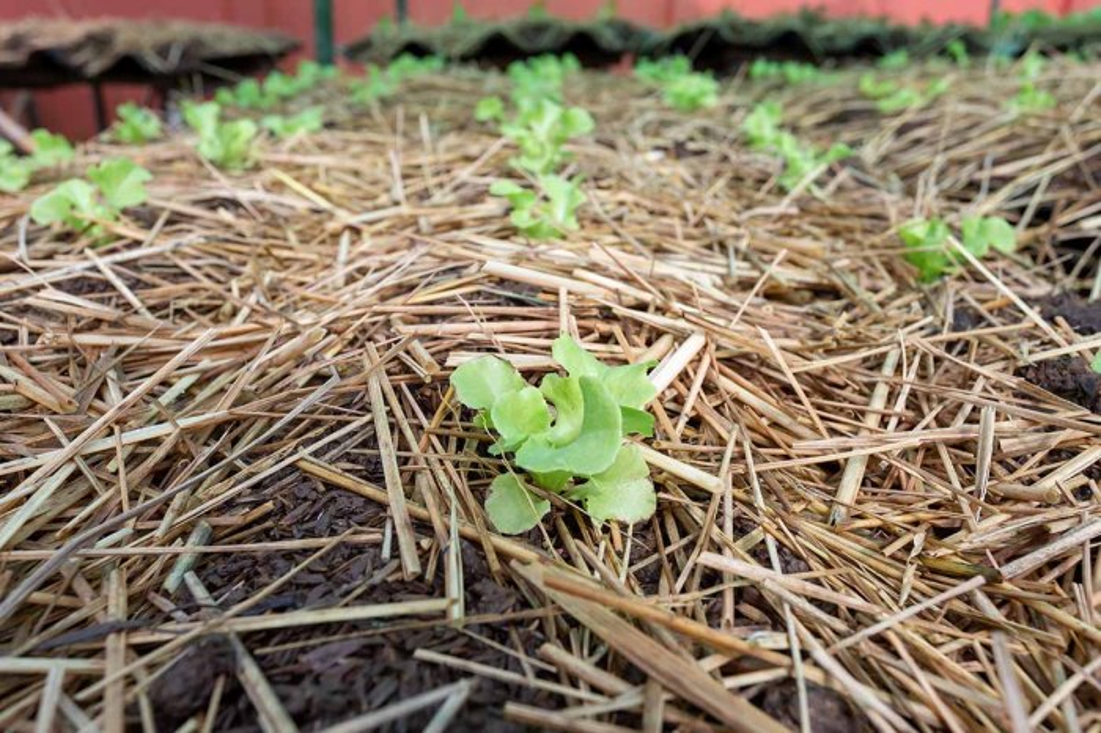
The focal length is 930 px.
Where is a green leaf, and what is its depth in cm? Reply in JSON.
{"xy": [585, 442], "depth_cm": 40.1}
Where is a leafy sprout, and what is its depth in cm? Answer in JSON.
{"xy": [563, 436], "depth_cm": 40.9}
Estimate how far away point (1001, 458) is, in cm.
47.6
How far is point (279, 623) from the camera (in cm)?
35.9
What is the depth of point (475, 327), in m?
0.508
